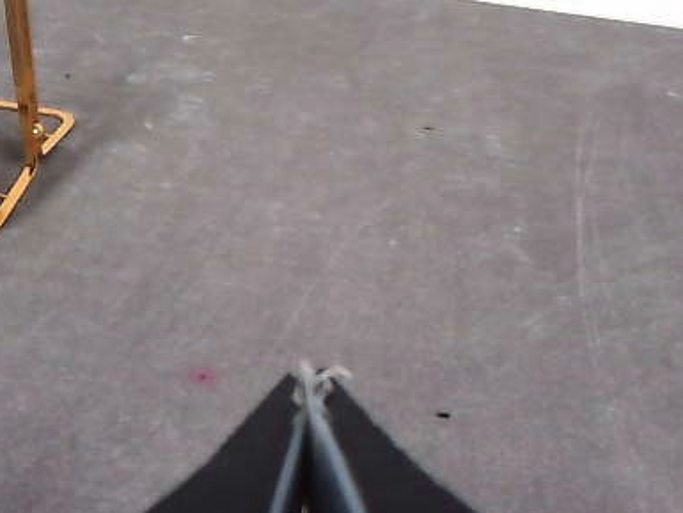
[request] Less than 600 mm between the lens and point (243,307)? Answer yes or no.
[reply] yes
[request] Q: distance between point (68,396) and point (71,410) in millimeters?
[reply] 6 mm
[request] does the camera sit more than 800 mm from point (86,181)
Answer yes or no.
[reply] no
